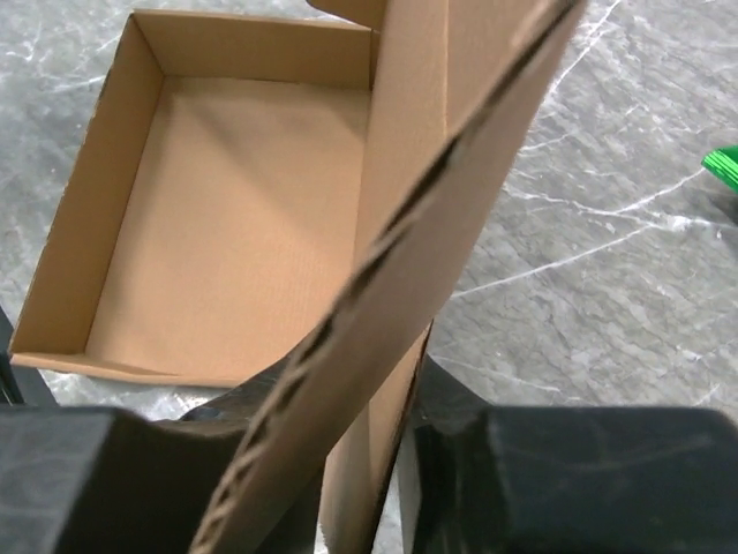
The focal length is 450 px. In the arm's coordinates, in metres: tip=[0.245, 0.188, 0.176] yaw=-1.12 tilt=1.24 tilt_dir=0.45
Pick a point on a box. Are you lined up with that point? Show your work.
Box: pixel (255, 208)
Spot straight below the gripper: (373, 391)
Gap right in the image ≈ -0.091 m
Gap up in the image ≈ 0.135 m
Image right, in the arm's axes = (cos(yaw), sin(yaw)) = (cos(-1.12), sin(-1.12)) = (0.436, -0.900)
Image up, in the arm's axes = (-sin(yaw), cos(yaw)) = (0.900, 0.436)
Move = gap right × image right + gap up × image up = -0.091 × (0.436, -0.900) + 0.135 × (0.900, 0.436) = (0.082, 0.141) m
Target = tip + move = (0.245, 0.188) + (0.082, 0.141) = (0.327, 0.329) m
Length of the move = √(0.082² + 0.141²) = 0.163 m
Lined up (within 0.02 m)? 0.163 ≥ 0.02, so no
